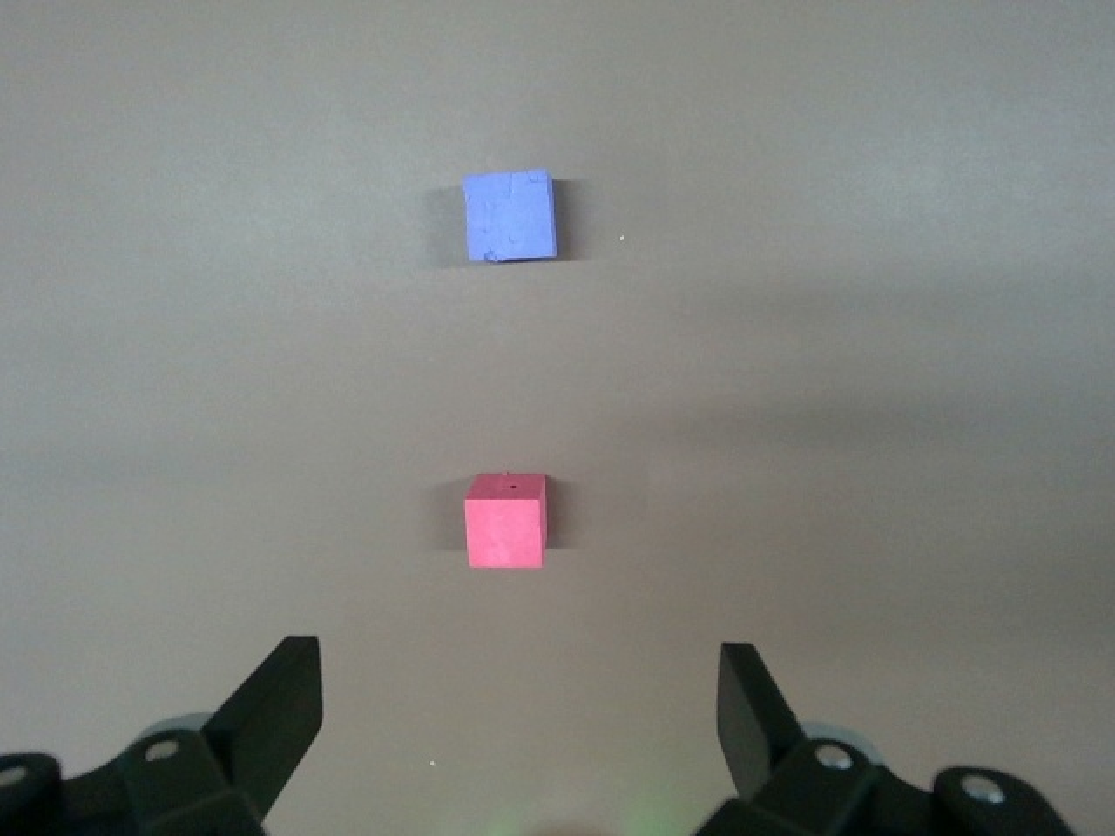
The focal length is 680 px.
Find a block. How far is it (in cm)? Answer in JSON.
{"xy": [506, 504], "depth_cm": 53.0}
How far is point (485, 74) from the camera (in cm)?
50.4
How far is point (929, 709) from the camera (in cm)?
62.6
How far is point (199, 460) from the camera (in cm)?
59.3
